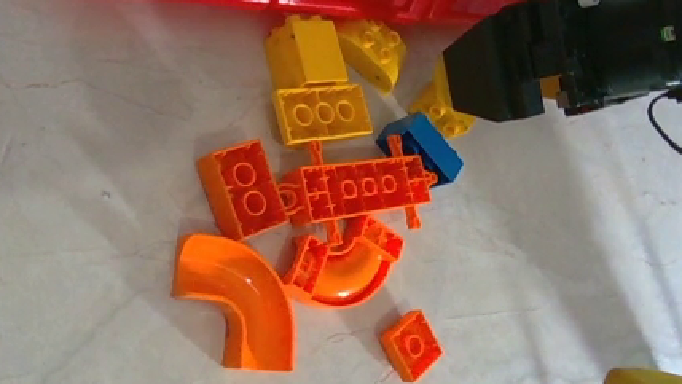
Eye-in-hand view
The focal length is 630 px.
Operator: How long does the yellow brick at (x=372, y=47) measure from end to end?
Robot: The span of the yellow brick at (x=372, y=47) along its longest direction is 5.1 centimeters.
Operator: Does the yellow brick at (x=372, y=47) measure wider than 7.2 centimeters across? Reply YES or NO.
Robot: NO.
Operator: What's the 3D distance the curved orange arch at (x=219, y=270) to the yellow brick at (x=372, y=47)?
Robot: The actual distance between the curved orange arch at (x=219, y=270) and the yellow brick at (x=372, y=47) is close to 18.3 centimeters.
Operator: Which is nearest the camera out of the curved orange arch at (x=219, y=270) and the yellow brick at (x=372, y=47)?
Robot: Of the curved orange arch at (x=219, y=270) and the yellow brick at (x=372, y=47), the lower depth value goes to the curved orange arch.
